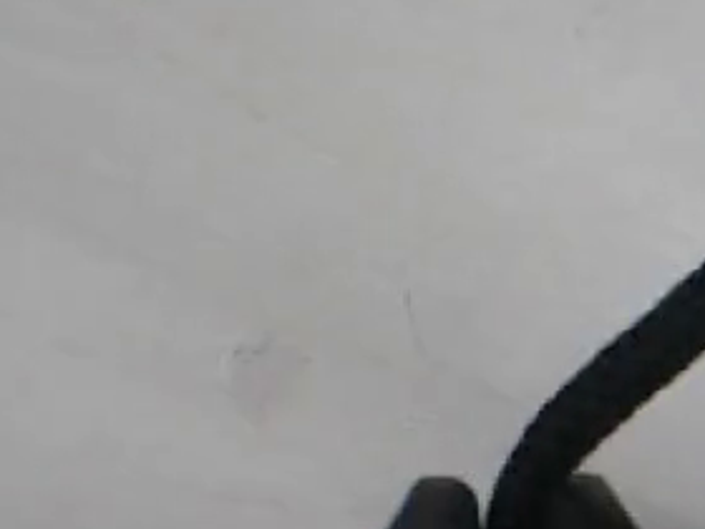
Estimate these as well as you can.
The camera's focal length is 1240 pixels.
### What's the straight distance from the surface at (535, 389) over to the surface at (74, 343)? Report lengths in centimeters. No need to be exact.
I get 10 centimetres.

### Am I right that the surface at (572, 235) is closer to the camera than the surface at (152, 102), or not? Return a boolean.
True

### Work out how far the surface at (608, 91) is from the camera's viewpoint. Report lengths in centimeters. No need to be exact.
Around 20 centimetres.

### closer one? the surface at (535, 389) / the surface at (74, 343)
The surface at (535, 389) is closer.

